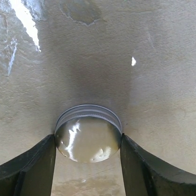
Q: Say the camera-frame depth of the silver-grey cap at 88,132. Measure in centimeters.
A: around 13.8cm
